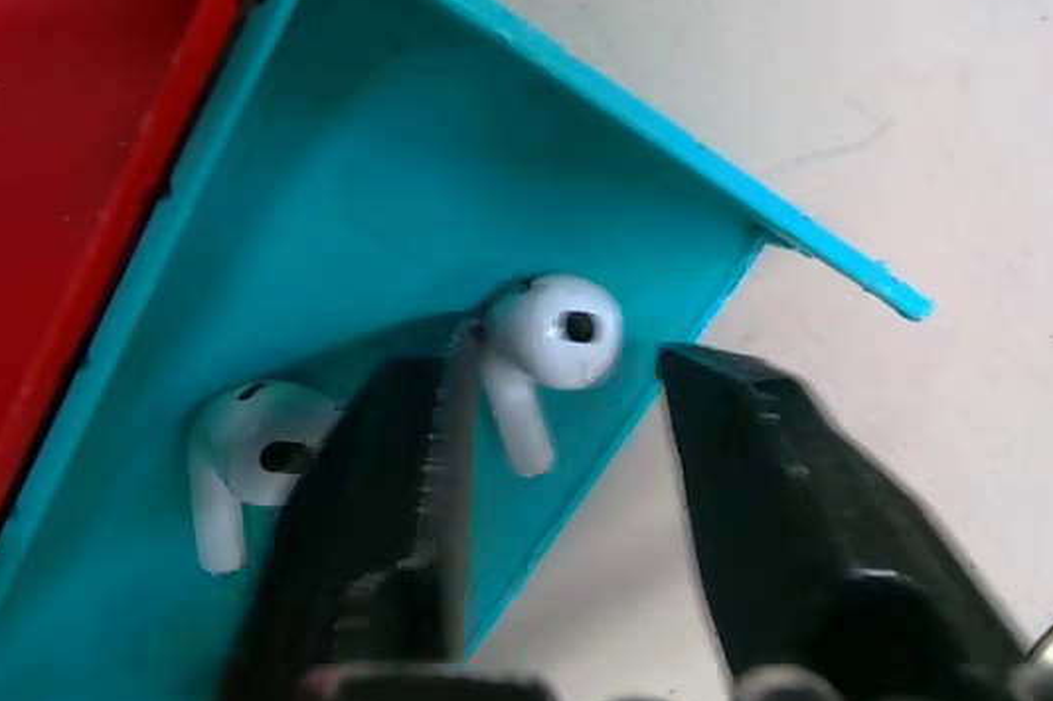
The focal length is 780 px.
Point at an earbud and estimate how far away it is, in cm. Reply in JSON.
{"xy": [556, 334], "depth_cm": 9.9}
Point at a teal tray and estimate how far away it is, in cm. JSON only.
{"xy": [398, 153], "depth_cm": 9.2}
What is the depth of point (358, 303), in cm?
9.9
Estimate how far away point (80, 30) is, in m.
0.079
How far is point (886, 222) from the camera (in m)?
0.124
